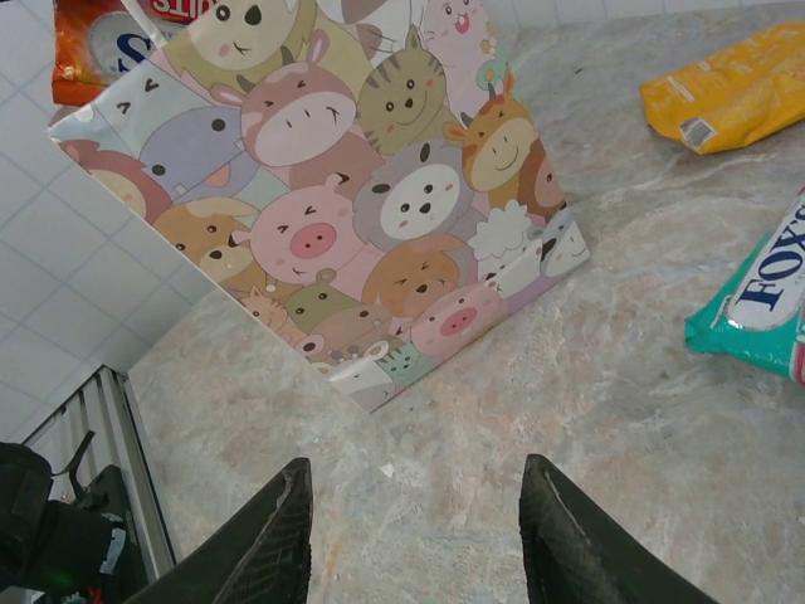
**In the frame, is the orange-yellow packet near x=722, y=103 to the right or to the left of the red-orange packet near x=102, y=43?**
Right.

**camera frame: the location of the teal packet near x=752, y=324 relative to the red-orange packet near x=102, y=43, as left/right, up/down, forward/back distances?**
Right by 13.1 inches, down by 5.5 inches and forward by 0.7 inches.

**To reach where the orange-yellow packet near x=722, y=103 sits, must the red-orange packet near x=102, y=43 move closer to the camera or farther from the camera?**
Farther.

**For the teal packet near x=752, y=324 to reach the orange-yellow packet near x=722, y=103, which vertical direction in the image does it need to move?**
Up.

